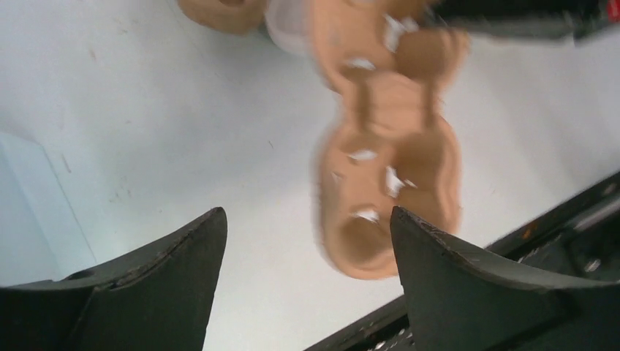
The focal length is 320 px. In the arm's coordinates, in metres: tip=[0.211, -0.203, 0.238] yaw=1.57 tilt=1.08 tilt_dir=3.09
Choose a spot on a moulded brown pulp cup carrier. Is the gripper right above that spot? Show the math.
Moulded brown pulp cup carrier: pixel (392, 139)
Where the gripper would land: (292, 229)
Gap right in the image ≈ 0.056 m
Gap up in the image ≈ 0.048 m
Image right, in the arm's axes = (cos(yaw), sin(yaw)) = (cos(1.57), sin(1.57)) = (0.001, 1.000)
Image up, in the arm's axes = (-sin(yaw), cos(yaw)) = (-1.000, 0.001)
Move = gap right × image right + gap up × image up = 0.056 × (0.001, 1.000) + 0.048 × (-1.000, 0.001) = (-0.048, 0.056) m
Goal = tip + move = (0.211, -0.203) + (-0.048, 0.056) = (0.163, -0.147) m
Distance to move = √((-0.048)² + 0.056²) = 0.074 m
Lined up (within 0.02 m)? 0.074 ≥ 0.02, so no
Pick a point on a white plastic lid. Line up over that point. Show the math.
White plastic lid: pixel (283, 36)
Where the gripper would land: (292, 229)
Gap right in the image ≈ -0.013 m
Gap up in the image ≈ 0.238 m
Image right, in the arm's axes = (cos(yaw), sin(yaw)) = (cos(1.57), sin(1.57)) = (0.001, 1.000)
Image up, in the arm's axes = (-sin(yaw), cos(yaw)) = (-1.000, 0.001)
Move = gap right × image right + gap up × image up = -0.013 × (0.001, 1.000) + 0.238 × (-1.000, 0.001) = (-0.238, -0.013) m
Goal = tip + move = (0.211, -0.203) + (-0.238, -0.013) = (-0.027, -0.216) m
Distance to move = √((-0.238)² + (-0.013)²) = 0.238 m
Lined up before moving (within 0.02 m)? 0.238 ≥ 0.02, so no
